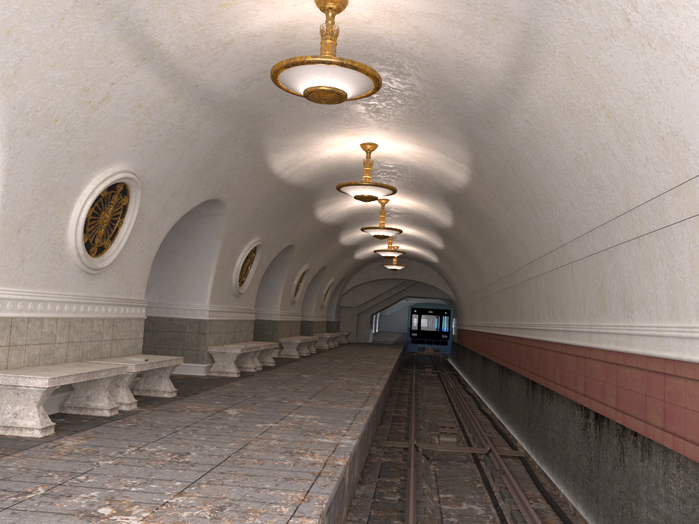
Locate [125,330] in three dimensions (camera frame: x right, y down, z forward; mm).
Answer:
(-2818, 863, 8214)

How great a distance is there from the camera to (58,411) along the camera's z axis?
672cm

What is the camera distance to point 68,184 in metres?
6.36

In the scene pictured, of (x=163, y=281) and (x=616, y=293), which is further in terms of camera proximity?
(x=163, y=281)

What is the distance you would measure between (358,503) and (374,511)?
37cm

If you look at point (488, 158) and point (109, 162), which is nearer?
point (109, 162)

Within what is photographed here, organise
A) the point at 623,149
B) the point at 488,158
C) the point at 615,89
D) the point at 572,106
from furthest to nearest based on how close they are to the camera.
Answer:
the point at 488,158 → the point at 572,106 → the point at 623,149 → the point at 615,89

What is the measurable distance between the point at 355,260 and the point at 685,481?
69.9ft

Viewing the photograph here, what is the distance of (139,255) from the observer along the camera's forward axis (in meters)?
8.39

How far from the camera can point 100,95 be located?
19.6 ft

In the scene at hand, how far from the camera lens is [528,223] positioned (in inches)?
370

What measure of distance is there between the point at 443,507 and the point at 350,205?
9.03m

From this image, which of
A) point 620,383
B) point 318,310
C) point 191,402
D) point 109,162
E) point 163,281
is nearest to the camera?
point 620,383

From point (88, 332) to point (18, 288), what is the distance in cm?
141

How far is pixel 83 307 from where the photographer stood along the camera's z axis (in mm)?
7146

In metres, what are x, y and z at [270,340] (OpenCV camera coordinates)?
(-2.10, 2.08, 17.36)

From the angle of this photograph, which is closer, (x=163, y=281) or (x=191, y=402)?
(x=191, y=402)

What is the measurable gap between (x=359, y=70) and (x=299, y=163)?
5.63 meters

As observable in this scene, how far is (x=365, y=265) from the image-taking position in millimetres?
29194

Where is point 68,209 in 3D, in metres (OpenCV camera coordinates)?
(-2.80, -0.52, 6.52)

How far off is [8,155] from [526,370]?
8.74m

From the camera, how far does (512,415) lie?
13.2 metres

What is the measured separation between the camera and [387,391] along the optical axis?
12.9 m
